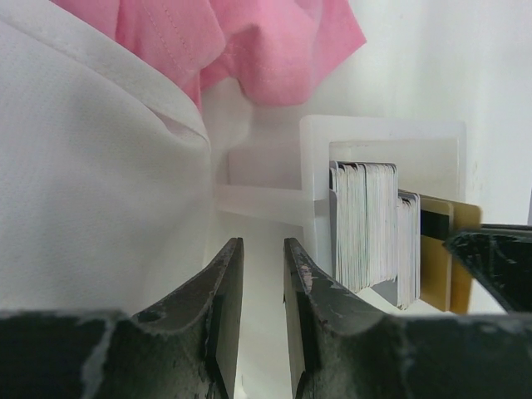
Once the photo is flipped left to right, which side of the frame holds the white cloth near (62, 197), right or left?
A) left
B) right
B

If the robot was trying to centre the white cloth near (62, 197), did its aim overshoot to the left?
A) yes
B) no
B

